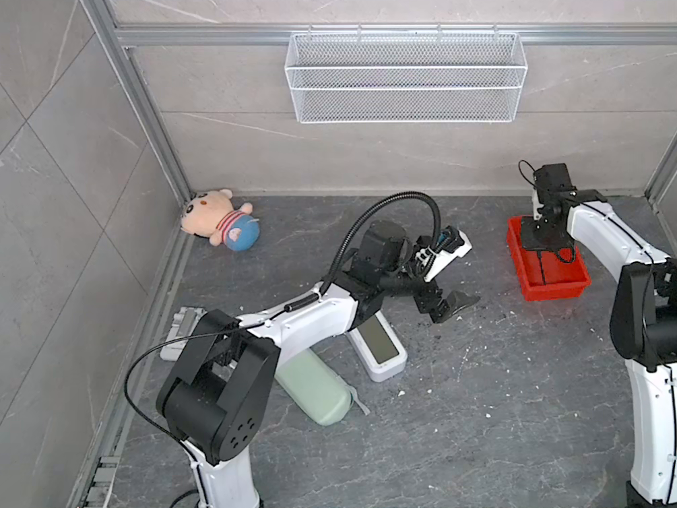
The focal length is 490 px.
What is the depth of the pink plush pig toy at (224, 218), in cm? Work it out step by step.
Endpoints: (187, 200), (260, 237)
Actual size ≈ 18.4 cm
Size in pixels = √((260 − 187)² + (237 − 200)²) = 82 px
Depth = focal length × actual size ÷ size in pixels = 490 × 18.4 ÷ 82 = 110.0 cm
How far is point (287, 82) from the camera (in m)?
0.89
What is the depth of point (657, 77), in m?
1.04
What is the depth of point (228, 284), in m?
1.06
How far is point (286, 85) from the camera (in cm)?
89.2
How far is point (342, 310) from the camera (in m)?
0.64
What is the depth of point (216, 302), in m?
1.03
